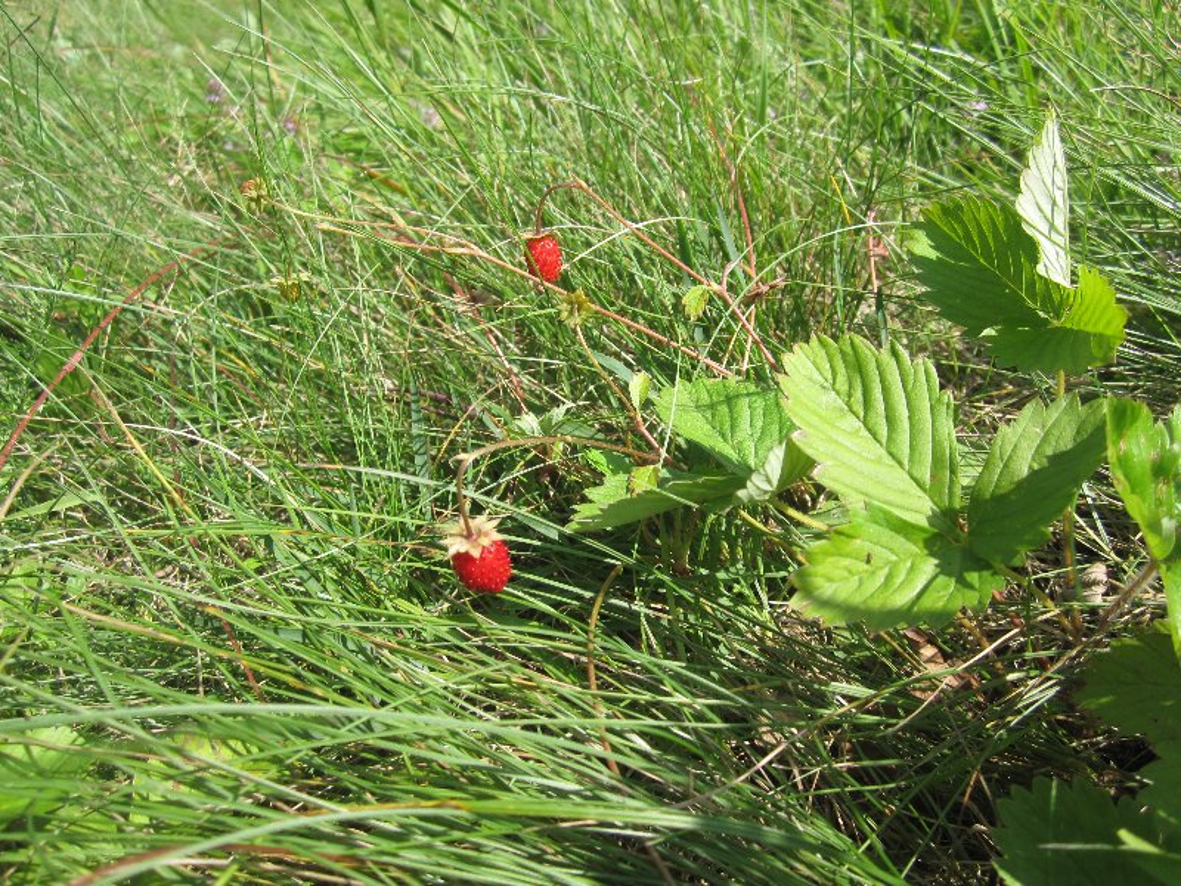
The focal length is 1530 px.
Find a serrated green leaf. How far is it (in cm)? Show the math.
Pixel: (1013, 291)
Opposite edges: (921, 226), (1110, 359)
Span in pixels = sqrt((1110 - 921)^2 + (359 - 226)^2) = 231 px
Real span: about 4.9 cm
Distance from the camera = focal length * real span / span in pixels = 1530 * 4.9 / 231 = 32.5 cm
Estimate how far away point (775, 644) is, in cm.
31.9
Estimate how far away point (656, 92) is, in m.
0.43
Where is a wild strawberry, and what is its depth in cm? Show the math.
Pixel: (479, 555)
Opposite edges: (461, 523), (496, 592)
Span in pixels = sqrt((496 - 461)^2 + (592 - 523)^2) = 77 px
Real span: about 1.5 cm
Distance from the camera = focal length * real span / span in pixels = 1530 * 1.5 / 77 = 29.8 cm
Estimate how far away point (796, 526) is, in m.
0.33
